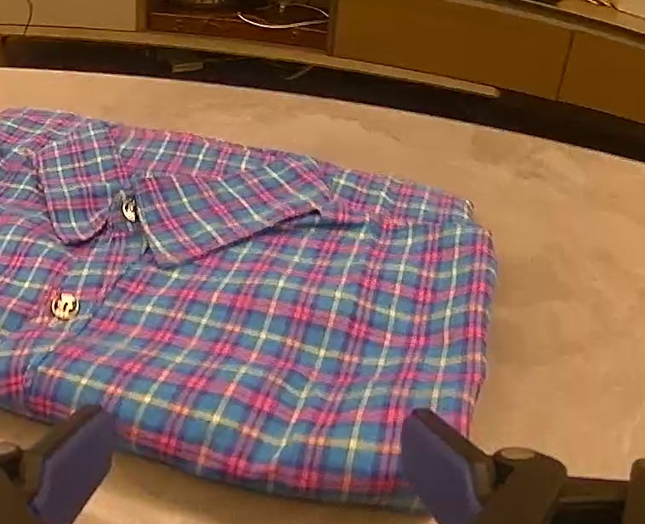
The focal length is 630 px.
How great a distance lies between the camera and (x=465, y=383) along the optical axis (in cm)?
24.1

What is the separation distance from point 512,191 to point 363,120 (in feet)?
0.50

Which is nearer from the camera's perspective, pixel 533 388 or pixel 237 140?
pixel 533 388

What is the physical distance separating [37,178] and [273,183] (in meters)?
0.15

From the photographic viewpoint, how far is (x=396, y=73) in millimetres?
1585

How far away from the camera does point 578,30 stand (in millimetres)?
1451

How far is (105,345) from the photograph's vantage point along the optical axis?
255 millimetres

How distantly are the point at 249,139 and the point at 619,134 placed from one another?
63.53 inches

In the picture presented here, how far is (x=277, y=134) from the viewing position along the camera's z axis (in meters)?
0.51

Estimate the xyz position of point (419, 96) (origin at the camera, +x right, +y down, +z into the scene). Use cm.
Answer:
(28.1, -47.3, 176.3)

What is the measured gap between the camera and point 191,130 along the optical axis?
1.655 ft

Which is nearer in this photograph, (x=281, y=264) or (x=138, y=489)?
(x=138, y=489)

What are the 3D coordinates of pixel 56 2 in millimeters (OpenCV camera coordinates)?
(-732, -741, 1570)

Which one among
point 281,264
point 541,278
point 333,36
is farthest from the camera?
point 333,36

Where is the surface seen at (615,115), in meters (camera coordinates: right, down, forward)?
(0.803, -0.401, 1.568)

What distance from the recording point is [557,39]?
4.849 feet

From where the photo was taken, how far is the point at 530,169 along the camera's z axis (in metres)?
0.53

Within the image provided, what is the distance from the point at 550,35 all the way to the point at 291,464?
5.036ft

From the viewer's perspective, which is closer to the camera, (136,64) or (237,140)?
(237,140)

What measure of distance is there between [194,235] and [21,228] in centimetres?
9.7

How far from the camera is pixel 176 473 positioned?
0.24 m

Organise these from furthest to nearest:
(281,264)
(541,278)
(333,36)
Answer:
(333,36), (541,278), (281,264)

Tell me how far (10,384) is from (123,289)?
78 millimetres
